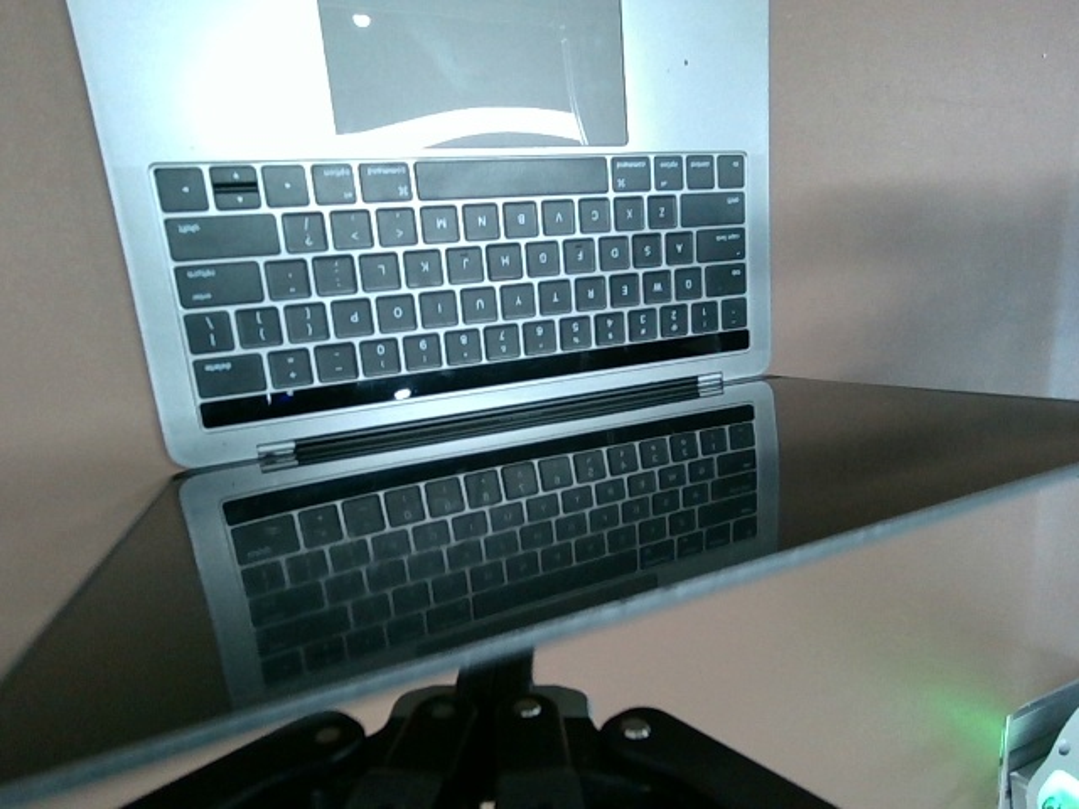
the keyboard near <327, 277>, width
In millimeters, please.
About 103 millimeters.
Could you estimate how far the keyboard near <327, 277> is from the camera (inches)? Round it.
11 inches, roughly.
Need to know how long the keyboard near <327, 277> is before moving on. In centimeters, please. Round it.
About 28 centimeters.
